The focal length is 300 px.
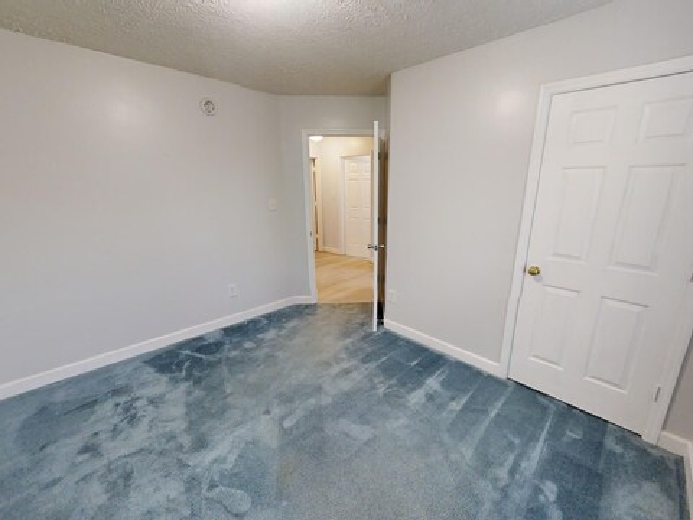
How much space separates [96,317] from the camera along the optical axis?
2.50 meters

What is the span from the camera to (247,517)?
4.44 ft

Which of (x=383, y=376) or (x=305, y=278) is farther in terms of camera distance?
(x=305, y=278)

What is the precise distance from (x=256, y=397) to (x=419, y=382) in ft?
3.78

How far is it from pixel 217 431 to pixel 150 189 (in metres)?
1.92

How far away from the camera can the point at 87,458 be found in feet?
5.59

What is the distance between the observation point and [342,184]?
234 inches

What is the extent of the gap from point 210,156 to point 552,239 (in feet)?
9.27

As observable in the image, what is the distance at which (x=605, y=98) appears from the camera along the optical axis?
1496 millimetres

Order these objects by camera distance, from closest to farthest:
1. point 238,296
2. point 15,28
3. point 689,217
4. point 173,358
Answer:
point 689,217 → point 15,28 → point 173,358 → point 238,296

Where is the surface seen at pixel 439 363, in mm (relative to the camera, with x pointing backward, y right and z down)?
(-2408, 777, 842)

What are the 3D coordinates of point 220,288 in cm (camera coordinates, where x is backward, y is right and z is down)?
(-313, -123, 28)

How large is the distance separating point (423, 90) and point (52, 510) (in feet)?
10.4

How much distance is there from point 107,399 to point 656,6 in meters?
3.81

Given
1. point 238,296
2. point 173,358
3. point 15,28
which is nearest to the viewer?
point 15,28

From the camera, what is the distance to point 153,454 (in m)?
1.70

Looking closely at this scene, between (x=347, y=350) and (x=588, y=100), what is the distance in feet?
7.83

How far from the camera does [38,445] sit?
181 centimetres

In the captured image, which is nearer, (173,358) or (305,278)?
(173,358)

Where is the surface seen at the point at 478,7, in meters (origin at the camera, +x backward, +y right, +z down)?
(-1.54, 0.71, -1.33)

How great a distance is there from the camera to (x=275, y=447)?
1708 millimetres

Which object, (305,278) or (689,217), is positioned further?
(305,278)

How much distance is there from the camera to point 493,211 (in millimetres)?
2046
